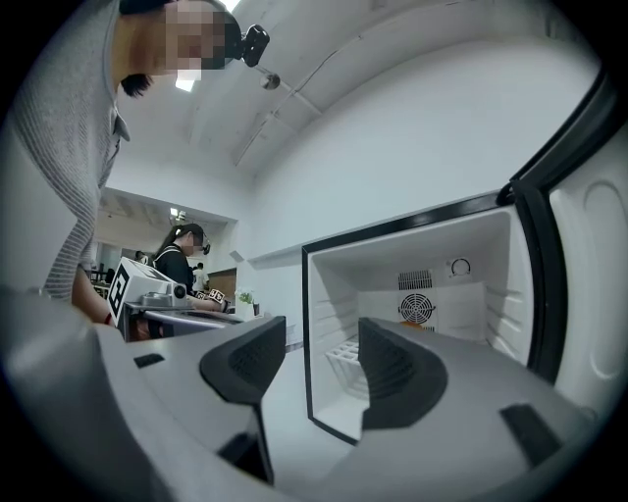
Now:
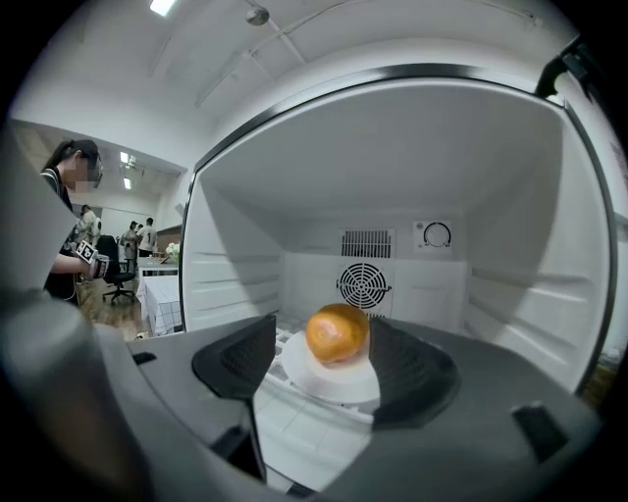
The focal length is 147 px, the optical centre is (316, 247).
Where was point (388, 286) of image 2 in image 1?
[433, 306]
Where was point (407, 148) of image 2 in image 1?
[431, 241]
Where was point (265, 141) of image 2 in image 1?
[364, 246]
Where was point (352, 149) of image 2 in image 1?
[405, 245]
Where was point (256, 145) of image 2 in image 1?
[358, 247]
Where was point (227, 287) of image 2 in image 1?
[331, 320]
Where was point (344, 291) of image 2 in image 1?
[405, 314]
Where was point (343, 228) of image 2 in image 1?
[398, 272]
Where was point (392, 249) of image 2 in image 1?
[432, 281]
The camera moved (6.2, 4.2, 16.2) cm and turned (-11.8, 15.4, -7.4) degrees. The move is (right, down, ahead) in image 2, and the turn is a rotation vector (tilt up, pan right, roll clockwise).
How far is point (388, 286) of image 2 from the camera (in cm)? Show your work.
In image 1: (433, 306)
Lens distortion: too large to triangulate
Depth by eye: about 23.4 cm
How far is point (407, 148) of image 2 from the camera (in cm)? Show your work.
In image 1: (431, 241)
Lens distortion: too large to triangulate
Depth by eye: about 9.5 cm
